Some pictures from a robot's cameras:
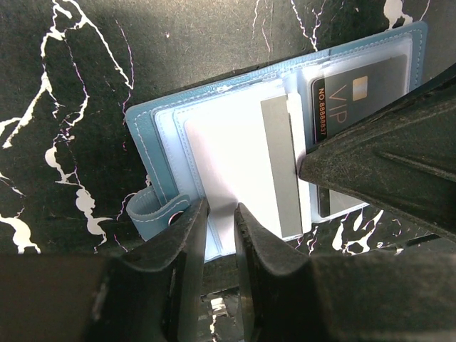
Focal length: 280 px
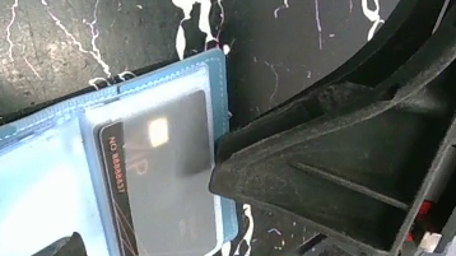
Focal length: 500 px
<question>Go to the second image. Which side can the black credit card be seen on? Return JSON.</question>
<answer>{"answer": "left"}</answer>
